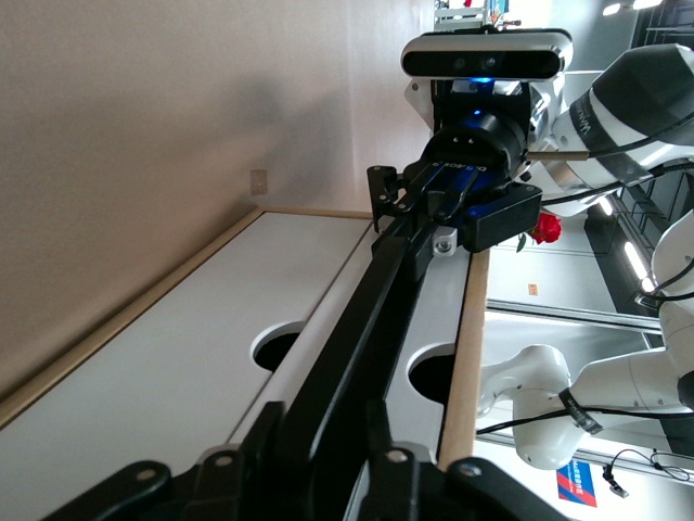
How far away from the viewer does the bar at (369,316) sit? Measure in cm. About 18.3 centimeters.
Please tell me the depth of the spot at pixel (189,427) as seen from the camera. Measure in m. About 0.177 meters.
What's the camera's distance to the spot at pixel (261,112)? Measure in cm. About 38.5 centimeters.
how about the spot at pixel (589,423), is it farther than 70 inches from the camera No.
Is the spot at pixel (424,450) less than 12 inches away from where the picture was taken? Yes.
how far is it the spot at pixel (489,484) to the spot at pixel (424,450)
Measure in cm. About 5.0 centimeters.
